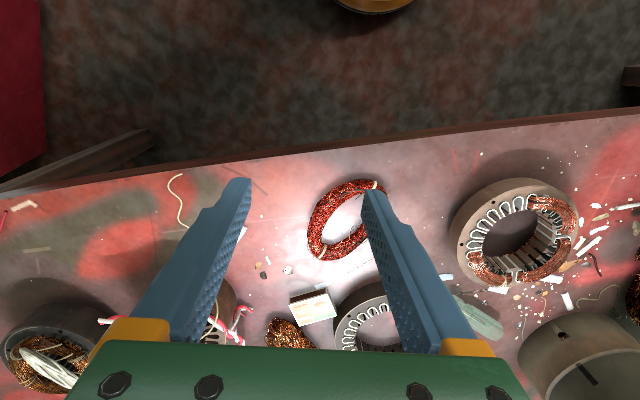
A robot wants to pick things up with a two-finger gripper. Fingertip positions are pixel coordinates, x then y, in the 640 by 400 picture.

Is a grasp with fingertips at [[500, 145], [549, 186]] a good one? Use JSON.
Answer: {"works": false, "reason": "finger_hits_object"}

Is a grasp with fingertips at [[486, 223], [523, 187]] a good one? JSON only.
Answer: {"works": false, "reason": "too_narrow"}

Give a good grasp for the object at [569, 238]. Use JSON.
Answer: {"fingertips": [[522, 215], [563, 180]]}

